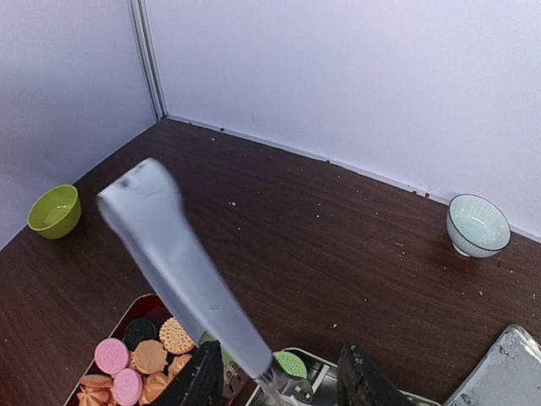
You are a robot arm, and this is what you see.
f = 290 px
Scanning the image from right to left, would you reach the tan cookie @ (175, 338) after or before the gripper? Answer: After
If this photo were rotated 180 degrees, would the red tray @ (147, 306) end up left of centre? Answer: No
